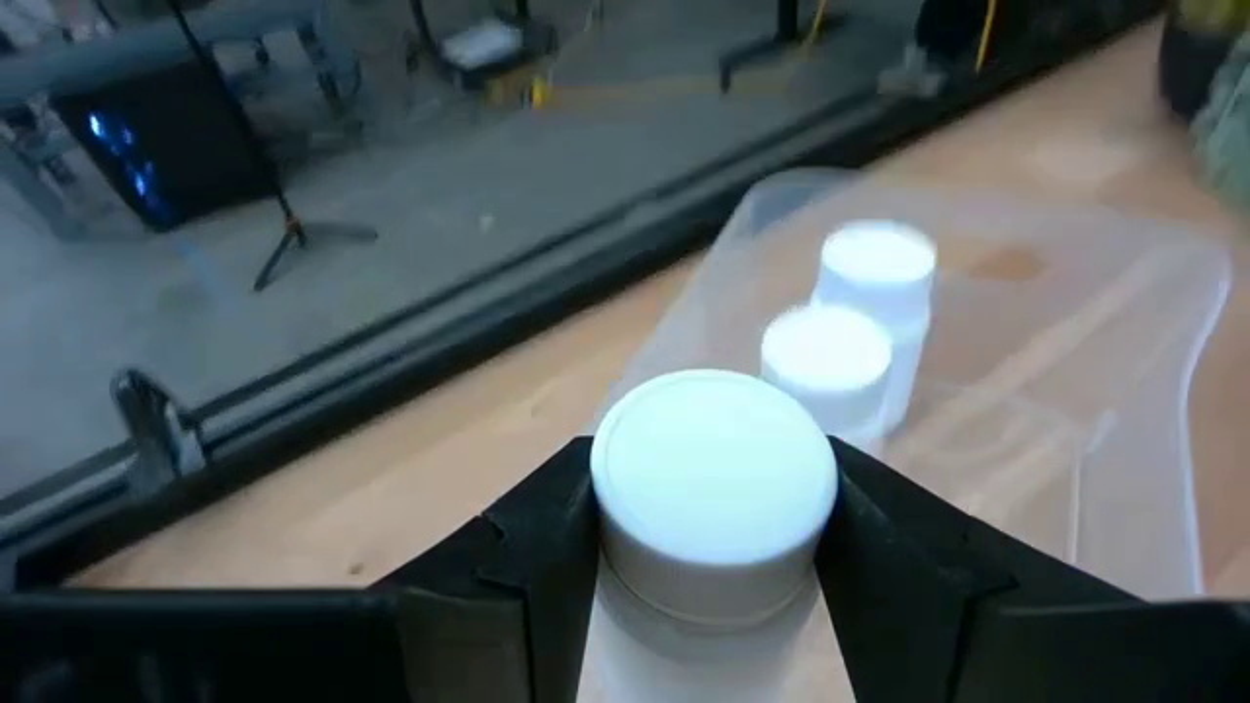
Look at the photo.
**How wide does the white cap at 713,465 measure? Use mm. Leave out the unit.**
34

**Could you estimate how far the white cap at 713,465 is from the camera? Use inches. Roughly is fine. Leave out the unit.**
4

